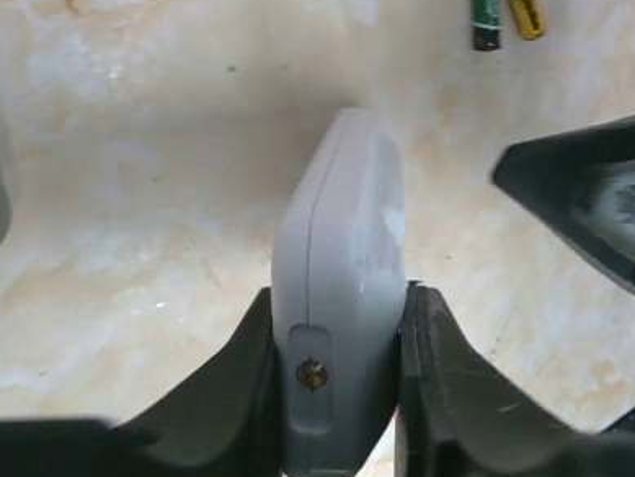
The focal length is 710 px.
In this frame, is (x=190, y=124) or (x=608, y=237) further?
(x=190, y=124)

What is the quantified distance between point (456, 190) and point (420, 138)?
3.2 cm

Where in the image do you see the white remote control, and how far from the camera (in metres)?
(346, 219), 0.110 metres

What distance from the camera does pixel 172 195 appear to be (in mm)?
199

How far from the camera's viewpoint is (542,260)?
1.070 ft

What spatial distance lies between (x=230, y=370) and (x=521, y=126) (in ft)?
0.73

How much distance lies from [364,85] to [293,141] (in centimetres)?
3.3

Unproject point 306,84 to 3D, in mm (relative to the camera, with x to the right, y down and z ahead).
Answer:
(-3, -48, 218)

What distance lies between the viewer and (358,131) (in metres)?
0.16

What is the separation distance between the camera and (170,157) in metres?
0.20

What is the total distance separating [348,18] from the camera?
0.22 m

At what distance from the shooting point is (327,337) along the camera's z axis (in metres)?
0.11

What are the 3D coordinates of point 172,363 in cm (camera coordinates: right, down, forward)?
(-4.3, 3.7, 21.4)

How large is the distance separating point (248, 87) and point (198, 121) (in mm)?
19

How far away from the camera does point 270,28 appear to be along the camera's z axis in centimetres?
20.5

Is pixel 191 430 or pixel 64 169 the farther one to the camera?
pixel 64 169

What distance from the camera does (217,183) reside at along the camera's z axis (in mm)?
207

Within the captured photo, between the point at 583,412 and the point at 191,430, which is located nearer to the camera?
the point at 191,430
